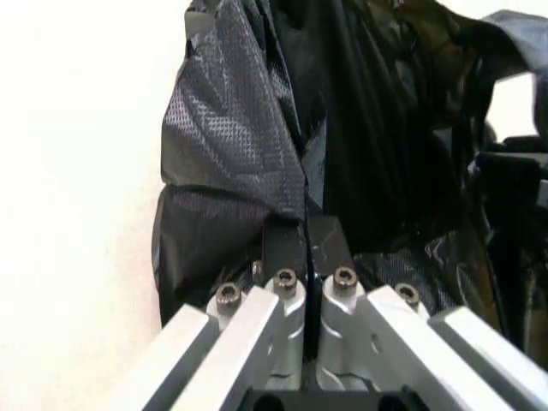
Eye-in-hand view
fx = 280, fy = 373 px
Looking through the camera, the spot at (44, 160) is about 194 mm away.
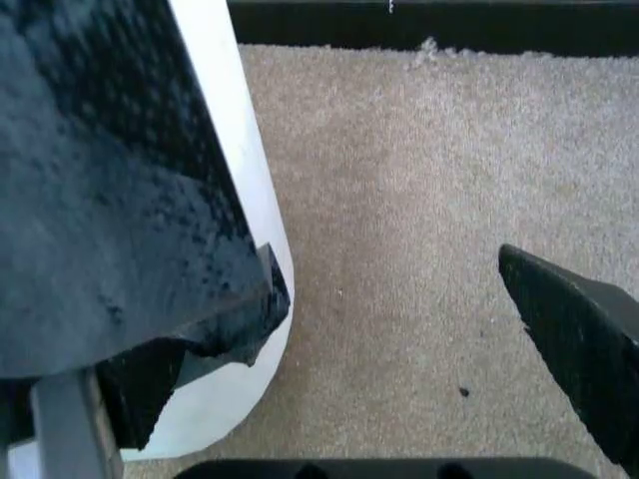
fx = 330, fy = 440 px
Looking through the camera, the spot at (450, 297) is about 291 mm away.
